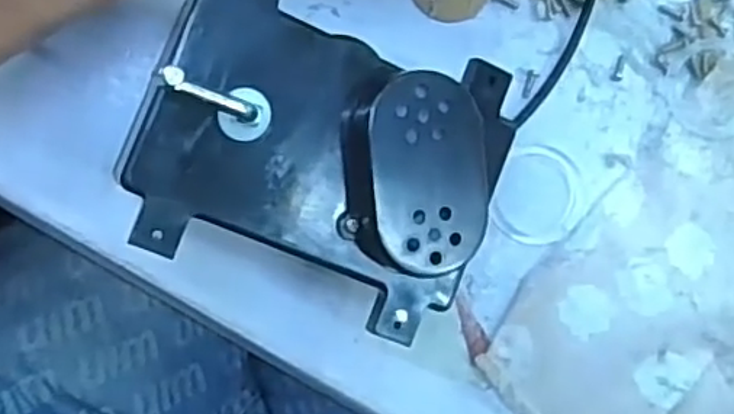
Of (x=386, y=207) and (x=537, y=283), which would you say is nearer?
(x=386, y=207)

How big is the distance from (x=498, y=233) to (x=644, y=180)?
5.3 cm

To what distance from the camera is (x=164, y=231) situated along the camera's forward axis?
211mm

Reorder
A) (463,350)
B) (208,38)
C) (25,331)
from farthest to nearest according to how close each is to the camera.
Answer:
(25,331) > (463,350) > (208,38)

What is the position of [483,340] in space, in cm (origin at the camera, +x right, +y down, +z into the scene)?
(3.8, 4.3, 27.5)

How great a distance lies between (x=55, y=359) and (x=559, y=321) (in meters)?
0.272

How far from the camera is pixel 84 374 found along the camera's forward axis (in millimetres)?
432

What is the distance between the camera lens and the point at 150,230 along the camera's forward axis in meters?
0.210

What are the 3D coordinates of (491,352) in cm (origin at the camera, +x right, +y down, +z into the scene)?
(4.0, 4.7, 27.4)

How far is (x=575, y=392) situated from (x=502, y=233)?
58 mm

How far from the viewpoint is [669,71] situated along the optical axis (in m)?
0.287

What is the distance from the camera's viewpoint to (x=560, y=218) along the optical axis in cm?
28.0

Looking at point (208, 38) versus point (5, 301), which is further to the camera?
point (5, 301)

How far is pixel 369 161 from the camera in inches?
8.50

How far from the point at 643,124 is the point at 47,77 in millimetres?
199

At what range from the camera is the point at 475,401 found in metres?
0.279

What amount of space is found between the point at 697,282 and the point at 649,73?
72 mm

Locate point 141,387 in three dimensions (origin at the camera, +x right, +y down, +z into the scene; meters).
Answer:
(-0.125, 0.099, 0.454)

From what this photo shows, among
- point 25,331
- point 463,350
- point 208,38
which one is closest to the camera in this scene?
point 208,38

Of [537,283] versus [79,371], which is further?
[79,371]

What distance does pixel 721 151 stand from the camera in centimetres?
28.7

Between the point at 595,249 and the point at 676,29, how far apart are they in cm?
8.2

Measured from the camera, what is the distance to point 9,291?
43.3 cm
